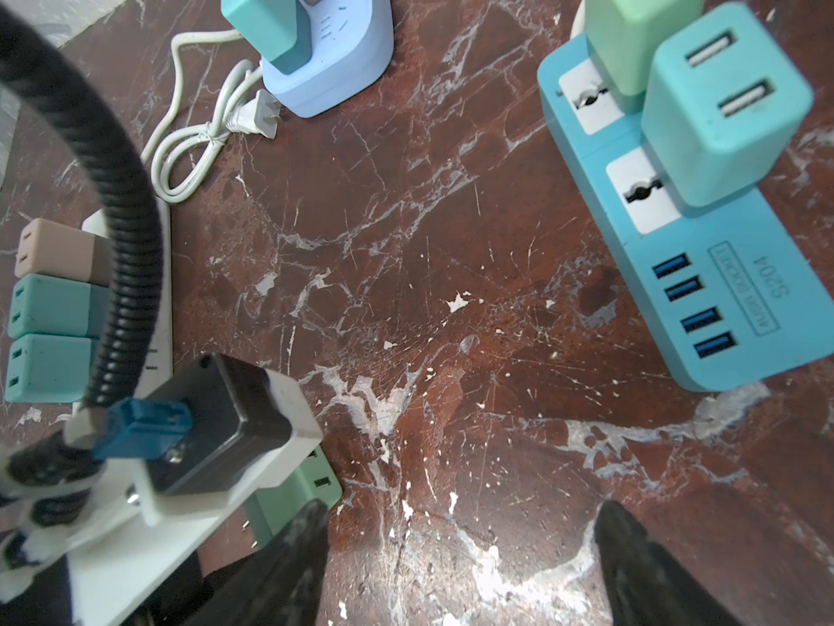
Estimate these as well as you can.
* **hand-frame displacement to the teal power strip at (x=739, y=311):** Right: 4.1 inches, up: 1.2 inches, forward: 2.0 inches.
* **hand-frame displacement to the plug at (x=729, y=96):** Right: 3.0 inches, up: 3.7 inches, forward: 2.0 inches.
